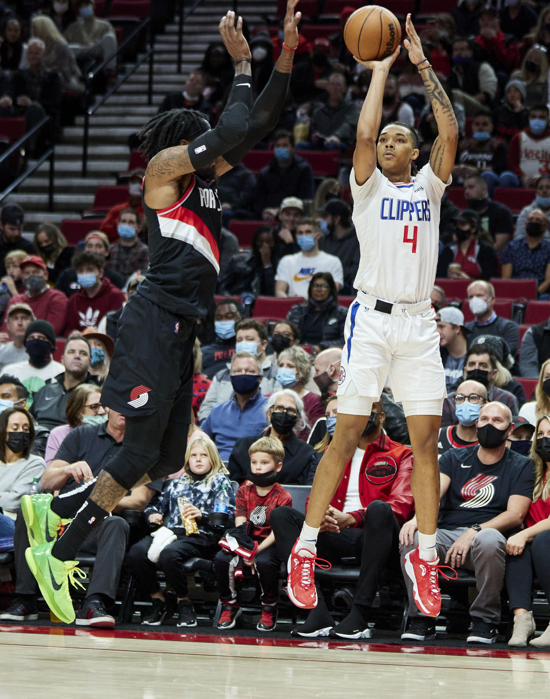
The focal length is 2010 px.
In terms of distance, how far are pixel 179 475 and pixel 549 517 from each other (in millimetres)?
3047

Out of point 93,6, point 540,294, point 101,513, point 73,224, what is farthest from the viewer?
point 93,6

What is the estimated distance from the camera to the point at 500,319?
17.7 metres

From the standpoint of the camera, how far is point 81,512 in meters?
8.80

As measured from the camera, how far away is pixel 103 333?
18250 mm

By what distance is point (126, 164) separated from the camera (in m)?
28.8

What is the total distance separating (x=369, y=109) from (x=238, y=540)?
4441mm

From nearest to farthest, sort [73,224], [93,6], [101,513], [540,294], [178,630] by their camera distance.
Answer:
[101,513] < [178,630] < [540,294] < [73,224] < [93,6]

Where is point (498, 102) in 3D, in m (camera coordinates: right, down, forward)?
(2.97, -3.28, 26.69)

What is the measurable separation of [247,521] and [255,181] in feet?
40.0

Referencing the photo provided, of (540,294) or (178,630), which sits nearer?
(178,630)

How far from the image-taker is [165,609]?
507 inches

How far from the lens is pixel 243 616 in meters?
12.9

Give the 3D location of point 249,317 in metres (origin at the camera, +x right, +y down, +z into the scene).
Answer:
(-0.26, -0.33, 20.44)

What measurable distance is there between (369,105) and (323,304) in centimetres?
957

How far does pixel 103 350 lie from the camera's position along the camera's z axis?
17234mm

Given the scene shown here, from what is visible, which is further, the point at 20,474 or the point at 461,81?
the point at 461,81

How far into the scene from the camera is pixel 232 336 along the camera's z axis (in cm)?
1817

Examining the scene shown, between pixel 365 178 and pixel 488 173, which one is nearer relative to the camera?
pixel 365 178

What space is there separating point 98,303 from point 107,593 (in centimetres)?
787

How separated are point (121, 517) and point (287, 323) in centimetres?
446

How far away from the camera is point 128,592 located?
12.9m

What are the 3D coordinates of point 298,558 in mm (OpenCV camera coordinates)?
(109, 980, 9406)
